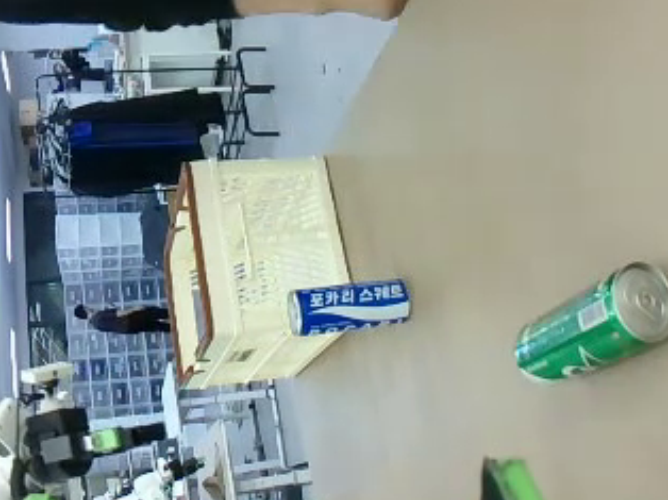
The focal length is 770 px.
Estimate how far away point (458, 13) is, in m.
0.694
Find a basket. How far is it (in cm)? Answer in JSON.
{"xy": [258, 245], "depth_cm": 103.4}
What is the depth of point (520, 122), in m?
0.616
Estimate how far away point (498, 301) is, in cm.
67.1
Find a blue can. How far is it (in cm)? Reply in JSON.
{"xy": [347, 309], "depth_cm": 84.9}
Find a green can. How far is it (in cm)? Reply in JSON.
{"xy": [596, 326], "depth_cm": 46.0}
